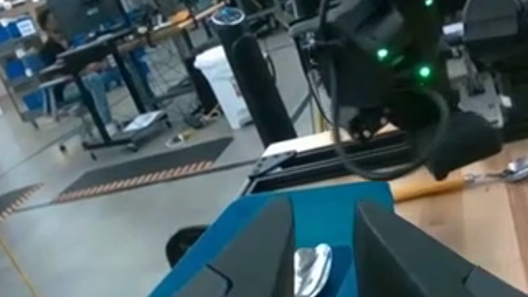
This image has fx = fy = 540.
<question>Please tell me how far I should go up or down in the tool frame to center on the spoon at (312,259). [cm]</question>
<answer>down by 23 cm</answer>
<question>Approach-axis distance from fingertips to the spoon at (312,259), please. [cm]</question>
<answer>33 cm</answer>
